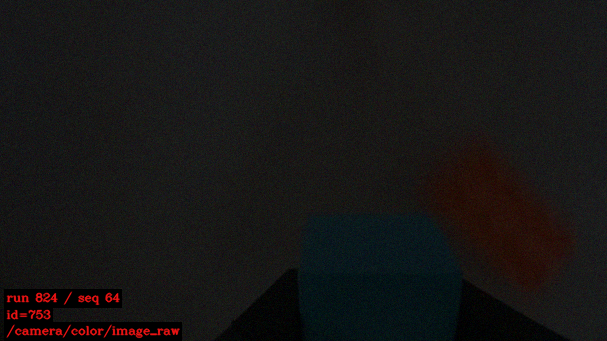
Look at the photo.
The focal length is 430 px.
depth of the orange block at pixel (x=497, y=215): 18.1 centimetres.
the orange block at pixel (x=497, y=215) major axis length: 7.2 centimetres.
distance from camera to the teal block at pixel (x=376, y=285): 7.9 centimetres.
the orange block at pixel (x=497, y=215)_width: 3.4 centimetres.
